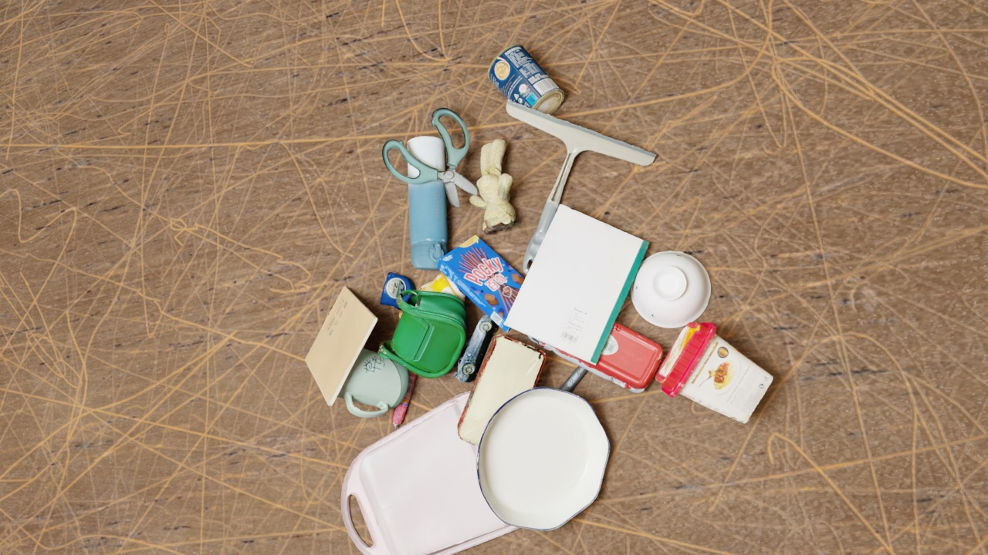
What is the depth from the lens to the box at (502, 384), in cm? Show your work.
Opposite edges: (520, 341), (473, 445)
Actual span across the line of sight ≈ 17.2 cm
Span in pixels = √((520 - 473)² + (445 - 341)²) = 114 px
Focal length ≈ 710 px
Distance from the camera = focal length · actual span / span in pixels = 710 · 17.2 / 114 = 107.1 cm
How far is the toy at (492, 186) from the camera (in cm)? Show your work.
Opposite edges: (486, 143), (494, 232)
Actual span across the line of sight ≈ 14.4 cm
Span in pixels = √((494 - 486)² + (232 - 143)²) = 89 px
Distance from the camera = focal length · actual span / span in pixels = 710 · 14.4 / 89 = 114.9 cm
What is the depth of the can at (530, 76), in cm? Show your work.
Opposite edges: (498, 54), (553, 113)
Actual span across the line of sight ≈ 13.0 cm
Span in pixels = √((553 - 498)² + (113 - 54)²) = 81 px
Distance from the camera = focal length · actual span / span in pixels = 710 · 13.0 / 81 = 114.0 cm
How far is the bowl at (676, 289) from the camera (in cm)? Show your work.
Opposite edges: (631, 291), (711, 291)
Actual span across the line of sight ≈ 11.8 cm
Span in pixels = 711 - 631 = 80 px
Distance from the camera = focal length · actual span / span in pixels = 710 · 11.8 / 80 = 104.7 cm
